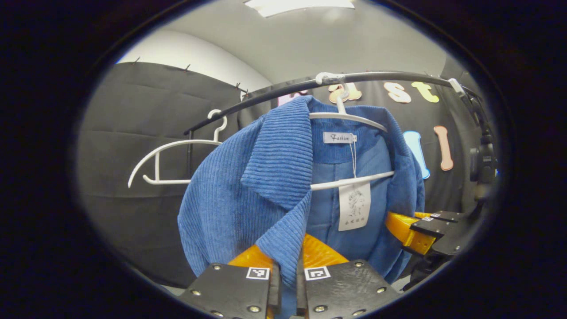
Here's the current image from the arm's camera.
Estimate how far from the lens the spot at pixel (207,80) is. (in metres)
0.973 m
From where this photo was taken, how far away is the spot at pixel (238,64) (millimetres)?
1690 mm
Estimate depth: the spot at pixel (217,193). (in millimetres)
122 mm
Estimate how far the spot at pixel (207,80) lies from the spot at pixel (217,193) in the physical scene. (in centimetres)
140.2 cm
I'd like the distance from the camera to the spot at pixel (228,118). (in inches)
44.7 in
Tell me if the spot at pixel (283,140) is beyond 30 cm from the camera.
nope
